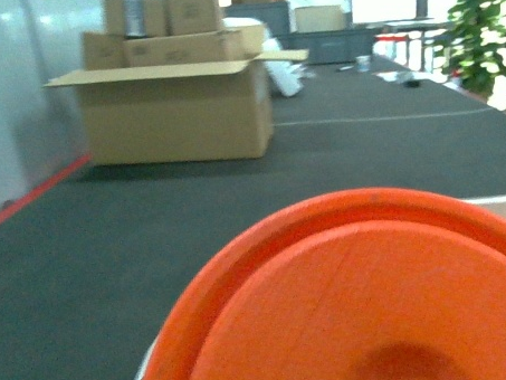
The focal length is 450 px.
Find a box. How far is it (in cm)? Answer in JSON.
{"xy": [194, 11], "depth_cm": 110.0}
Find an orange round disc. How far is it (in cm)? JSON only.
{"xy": [371, 319], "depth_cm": 7.5}
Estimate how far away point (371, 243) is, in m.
0.07
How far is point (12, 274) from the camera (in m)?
0.70
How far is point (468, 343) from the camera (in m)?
0.07
